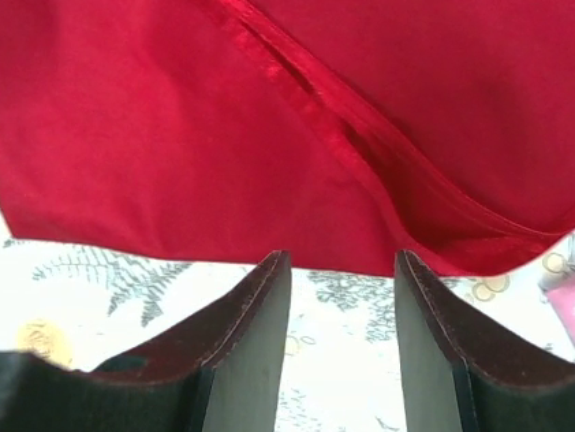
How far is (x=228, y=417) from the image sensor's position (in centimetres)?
7.7

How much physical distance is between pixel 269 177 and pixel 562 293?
12.8cm

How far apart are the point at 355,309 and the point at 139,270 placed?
105mm

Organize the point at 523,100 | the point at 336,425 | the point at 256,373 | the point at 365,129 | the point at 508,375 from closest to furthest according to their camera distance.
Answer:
the point at 508,375
the point at 256,373
the point at 523,100
the point at 365,129
the point at 336,425

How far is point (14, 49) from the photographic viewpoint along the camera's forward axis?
258 millimetres

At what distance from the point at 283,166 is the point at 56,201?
0.116 m

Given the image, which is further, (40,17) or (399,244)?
(40,17)

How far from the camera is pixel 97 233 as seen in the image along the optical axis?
267 mm

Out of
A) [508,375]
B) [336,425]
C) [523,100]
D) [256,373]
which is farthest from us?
[336,425]

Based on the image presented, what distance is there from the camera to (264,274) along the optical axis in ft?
0.407

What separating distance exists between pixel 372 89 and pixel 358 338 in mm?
108

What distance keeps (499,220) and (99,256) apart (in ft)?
0.614

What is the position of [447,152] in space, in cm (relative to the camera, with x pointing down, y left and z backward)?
(-2.5, -6.4, -20.8)

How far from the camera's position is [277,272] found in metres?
0.126

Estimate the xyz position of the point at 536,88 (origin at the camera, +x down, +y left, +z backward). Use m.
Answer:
(-0.048, -0.094, -0.193)

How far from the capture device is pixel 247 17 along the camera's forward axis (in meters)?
0.223

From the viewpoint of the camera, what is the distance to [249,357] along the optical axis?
0.297 feet

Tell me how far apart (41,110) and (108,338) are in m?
0.115

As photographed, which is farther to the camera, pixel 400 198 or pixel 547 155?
pixel 400 198

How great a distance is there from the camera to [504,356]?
0.075 meters

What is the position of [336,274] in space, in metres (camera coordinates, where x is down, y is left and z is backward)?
(0.025, -0.022, -0.234)

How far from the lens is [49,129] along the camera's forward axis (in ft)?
0.858

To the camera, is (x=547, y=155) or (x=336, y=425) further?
(x=336, y=425)
